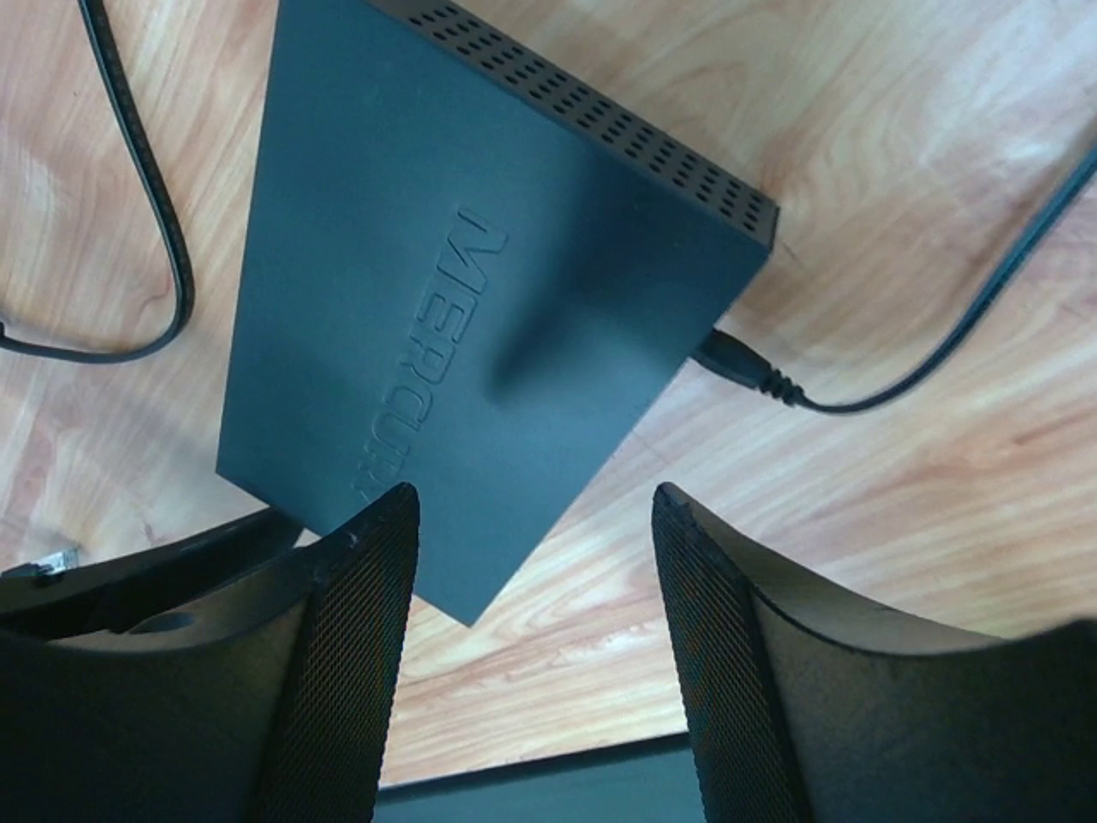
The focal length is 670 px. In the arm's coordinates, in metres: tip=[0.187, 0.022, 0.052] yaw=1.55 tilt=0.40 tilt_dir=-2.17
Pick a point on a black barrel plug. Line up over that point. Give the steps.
Black barrel plug: at (737, 360)
Spot straight below the gripper: (555, 461)
Error right in the picture ≈ 0.036 m
Error up in the picture ≈ 0.027 m
Picture right, in the arm's axes = (cos(yaw), sin(yaw)) = (cos(1.55), sin(1.55)) = (0.021, 1.000)
Picture up, in the arm's axes = (-sin(yaw), cos(yaw)) = (-1.000, 0.021)
Move = error right × picture right + error up × picture up = 0.036 × (0.021, 1.000) + 0.027 × (-1.000, 0.021) = (-0.026, 0.037) m
Target = tip + move = (0.187, 0.022) + (-0.026, 0.037) = (0.161, 0.059) m
Distance to move = √((-0.026)² + 0.037²) = 0.045 m
Lined up before the move (within 0.02 m)? 0.045 ≥ 0.02, so no
